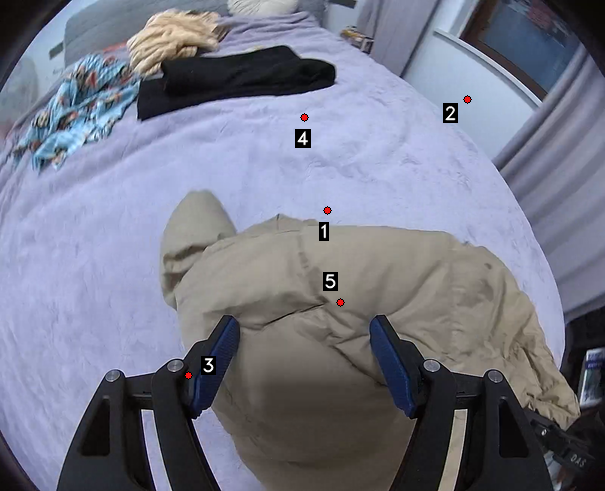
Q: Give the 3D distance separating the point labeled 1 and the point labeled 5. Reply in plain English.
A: I get 7.5in.
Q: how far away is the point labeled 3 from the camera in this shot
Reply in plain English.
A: I'd estimate 2.7in.
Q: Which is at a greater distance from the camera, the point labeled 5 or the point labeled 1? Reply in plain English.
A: That would be the point labeled 1.
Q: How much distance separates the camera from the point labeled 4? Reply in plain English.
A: Close to 15.5in.
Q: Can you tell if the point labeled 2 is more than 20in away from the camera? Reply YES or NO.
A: YES
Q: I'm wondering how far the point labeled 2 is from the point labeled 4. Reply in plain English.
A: Around 42.8in, point to point.
